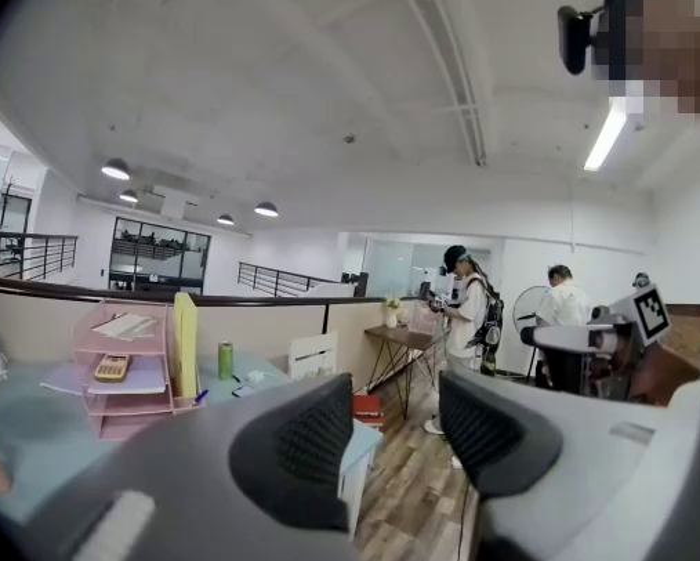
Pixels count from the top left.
Which is at a greater distance from the camera, the point at 526,312 or the point at 396,165? Use a full sentence. -> In this photo, of the point at 526,312 and the point at 396,165, the more distant one is the point at 396,165.
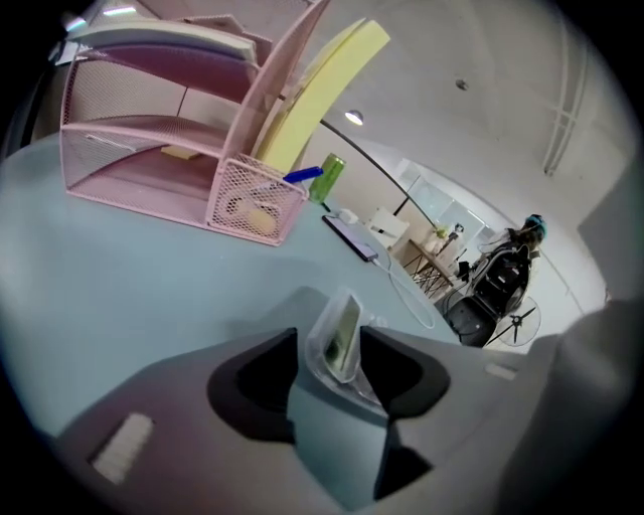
Which is at a greater distance from the camera, the point at 236,142 or the point at 430,166? Use a full sentence. -> In this photo, of the point at 236,142 and the point at 430,166, the more distant one is the point at 430,166.
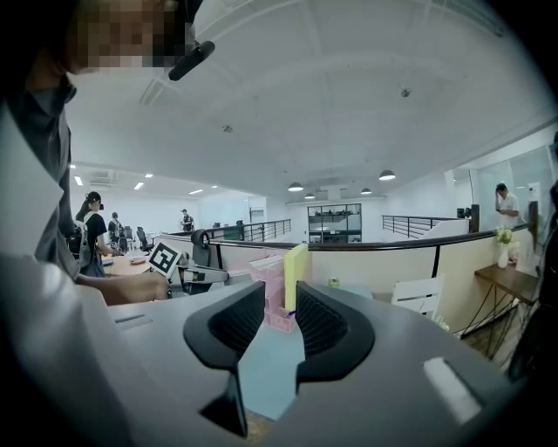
Which is at a greater distance from the camera, the point at 311,107 or the point at 258,143? Use a full sentence. -> In this photo, of the point at 311,107 and the point at 258,143, the more distant one is the point at 258,143.
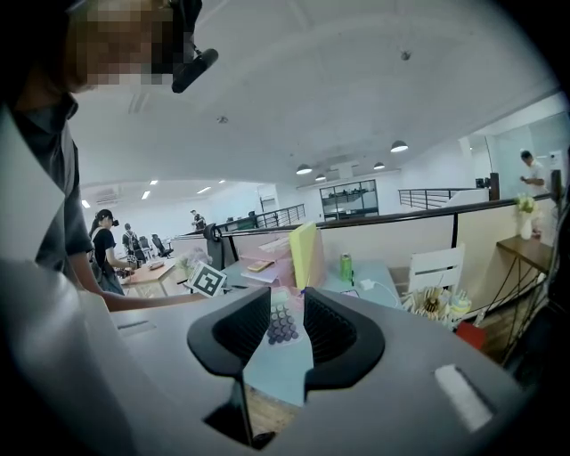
Which is at a greater distance from the camera, the point at 300,120 or the point at 381,272? Use a full sentence. -> In this photo, of the point at 300,120 and the point at 381,272, the more distant one is the point at 300,120.
